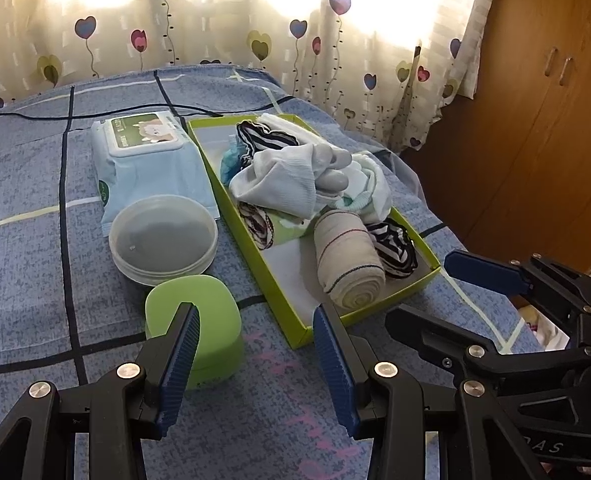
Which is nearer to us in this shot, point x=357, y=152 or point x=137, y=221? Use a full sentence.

Point x=357, y=152 and point x=137, y=221 differ in depth, and the closer of them is point x=137, y=221.

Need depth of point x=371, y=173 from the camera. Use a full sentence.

From where the picture was taken, point x=371, y=173 is about 0.259 m away.

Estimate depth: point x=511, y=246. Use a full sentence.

Point x=511, y=246 has a depth from the camera of 0.821 m.

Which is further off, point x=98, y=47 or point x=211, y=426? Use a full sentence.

Checking point x=98, y=47 against point x=211, y=426, the farther from the camera turns out to be point x=98, y=47.

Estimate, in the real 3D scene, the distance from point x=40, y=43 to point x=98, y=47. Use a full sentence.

In the real scene, point x=40, y=43 and point x=98, y=47 are separated by 0.121 m, point to point.

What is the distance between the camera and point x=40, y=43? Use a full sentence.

The picture puts point x=40, y=43 at a depth of 0.329 m.

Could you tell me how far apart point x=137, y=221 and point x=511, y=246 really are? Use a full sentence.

Point x=137, y=221 and point x=511, y=246 sit about 1.030 m from each other.

